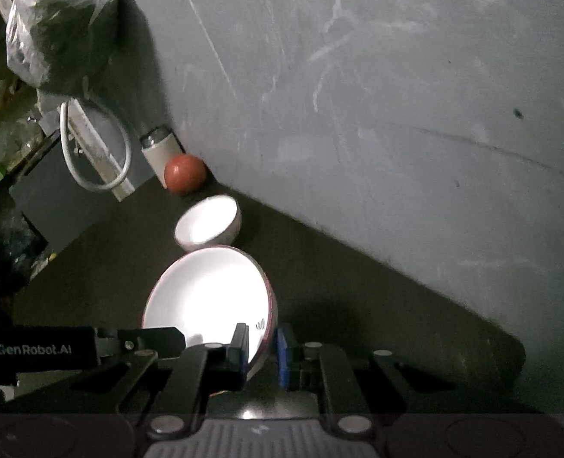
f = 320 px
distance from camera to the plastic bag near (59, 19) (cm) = 26.8
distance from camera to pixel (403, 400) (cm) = 6.1
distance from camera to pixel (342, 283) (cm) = 29.7
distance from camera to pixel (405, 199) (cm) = 23.1
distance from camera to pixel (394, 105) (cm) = 18.3
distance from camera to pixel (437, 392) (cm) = 6.3
